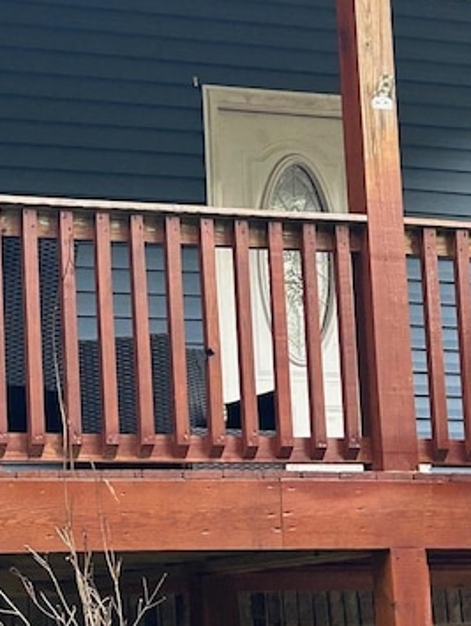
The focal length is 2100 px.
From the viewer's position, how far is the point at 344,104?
7740mm

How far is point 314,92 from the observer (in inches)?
421

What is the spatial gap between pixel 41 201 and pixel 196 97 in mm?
3493

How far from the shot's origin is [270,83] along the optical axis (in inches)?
418

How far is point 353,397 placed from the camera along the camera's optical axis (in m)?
7.41

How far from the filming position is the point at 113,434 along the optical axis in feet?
22.9

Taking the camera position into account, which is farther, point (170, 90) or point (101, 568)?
point (170, 90)

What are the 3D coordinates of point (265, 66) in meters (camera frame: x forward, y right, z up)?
(10.62, 0.15, 1.25)

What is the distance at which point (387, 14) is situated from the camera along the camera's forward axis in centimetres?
774

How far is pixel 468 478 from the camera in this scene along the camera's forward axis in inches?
300

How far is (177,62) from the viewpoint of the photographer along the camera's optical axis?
34.1 ft

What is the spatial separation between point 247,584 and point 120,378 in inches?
64.9

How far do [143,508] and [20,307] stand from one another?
3.44ft

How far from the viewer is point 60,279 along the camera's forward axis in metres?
7.03

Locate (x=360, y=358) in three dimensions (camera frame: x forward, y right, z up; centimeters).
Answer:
(764, 45, -17)

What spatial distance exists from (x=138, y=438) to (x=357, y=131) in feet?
4.78

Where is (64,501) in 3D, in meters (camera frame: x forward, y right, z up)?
(6.86, -0.56, -0.61)

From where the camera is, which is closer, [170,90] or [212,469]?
[212,469]

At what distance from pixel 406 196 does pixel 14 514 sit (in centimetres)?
457

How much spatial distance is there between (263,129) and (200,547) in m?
3.91
